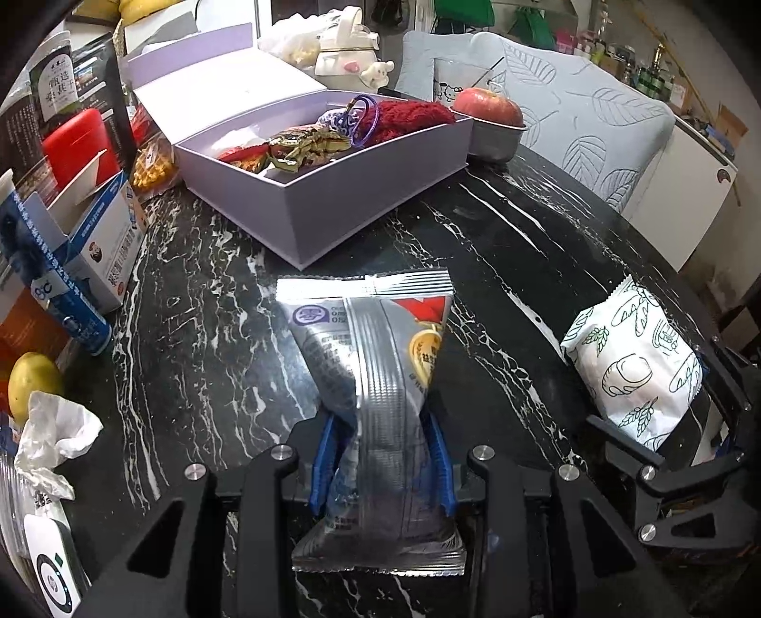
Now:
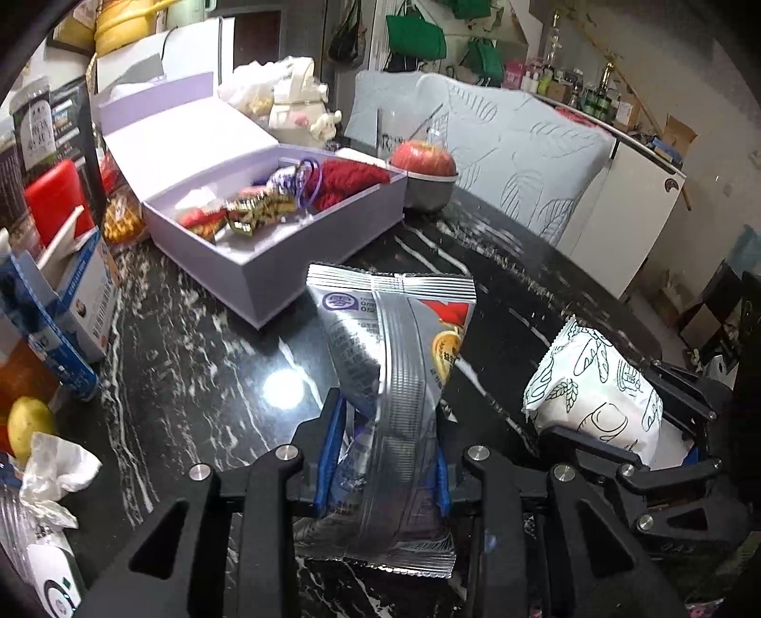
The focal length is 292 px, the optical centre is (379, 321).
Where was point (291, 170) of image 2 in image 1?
[343, 109]
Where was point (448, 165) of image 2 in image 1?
[515, 115]
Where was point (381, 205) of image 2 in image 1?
[445, 148]
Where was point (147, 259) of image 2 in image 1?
[179, 204]
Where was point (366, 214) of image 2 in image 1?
[430, 153]
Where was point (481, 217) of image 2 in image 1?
[547, 175]
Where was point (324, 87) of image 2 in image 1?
[374, 34]
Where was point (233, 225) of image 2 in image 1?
[277, 161]
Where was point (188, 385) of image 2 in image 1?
[211, 336]
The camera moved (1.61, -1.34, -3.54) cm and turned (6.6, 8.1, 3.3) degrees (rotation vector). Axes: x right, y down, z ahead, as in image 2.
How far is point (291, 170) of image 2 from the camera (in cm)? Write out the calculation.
Match in image 1: (343, 109)
Lens distortion: too large to triangulate
Depth by eye ≈ 29.9 cm
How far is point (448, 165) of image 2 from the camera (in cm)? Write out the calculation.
Match in image 1: (515, 115)
Lens distortion: too large to triangulate
Depth by eye ≈ 30.2 cm
